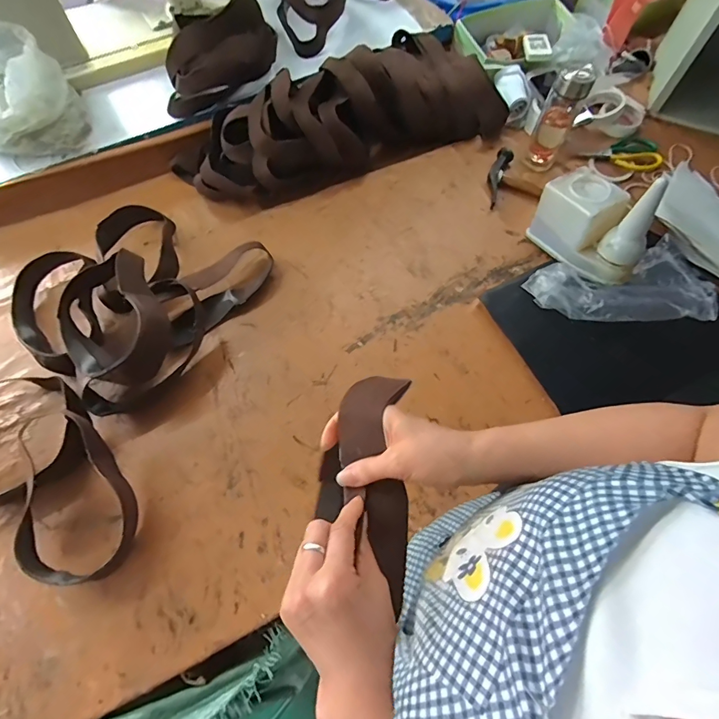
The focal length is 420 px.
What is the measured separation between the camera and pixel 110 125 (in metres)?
0.995

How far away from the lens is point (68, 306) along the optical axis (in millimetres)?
667

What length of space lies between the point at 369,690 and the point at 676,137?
1204 mm

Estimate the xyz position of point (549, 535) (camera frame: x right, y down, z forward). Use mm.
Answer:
(103, 96, 229)

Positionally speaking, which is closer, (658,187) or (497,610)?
(497,610)

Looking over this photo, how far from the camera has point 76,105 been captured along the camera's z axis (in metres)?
0.823

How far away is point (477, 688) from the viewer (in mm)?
202

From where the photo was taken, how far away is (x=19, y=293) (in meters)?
0.720

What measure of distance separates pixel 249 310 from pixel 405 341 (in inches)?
11.36

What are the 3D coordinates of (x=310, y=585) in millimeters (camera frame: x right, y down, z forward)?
(-34, 157, 292)

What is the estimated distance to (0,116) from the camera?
70.5cm

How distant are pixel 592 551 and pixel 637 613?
33 mm

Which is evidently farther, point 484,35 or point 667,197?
point 484,35

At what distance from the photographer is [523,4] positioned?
40.40 inches

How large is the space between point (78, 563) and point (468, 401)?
63.5cm

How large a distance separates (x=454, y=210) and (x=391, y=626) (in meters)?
0.779

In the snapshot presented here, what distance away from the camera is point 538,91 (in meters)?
0.934

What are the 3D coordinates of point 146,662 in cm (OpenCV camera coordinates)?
(-28.5, 40.6, 56.3)

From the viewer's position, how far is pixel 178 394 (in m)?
0.721

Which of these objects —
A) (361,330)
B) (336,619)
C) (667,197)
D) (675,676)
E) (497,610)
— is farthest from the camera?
(667,197)

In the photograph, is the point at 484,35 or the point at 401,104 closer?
the point at 401,104

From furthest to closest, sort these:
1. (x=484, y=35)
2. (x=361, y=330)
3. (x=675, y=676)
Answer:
(x=484, y=35) > (x=361, y=330) > (x=675, y=676)

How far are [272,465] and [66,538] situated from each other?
310mm
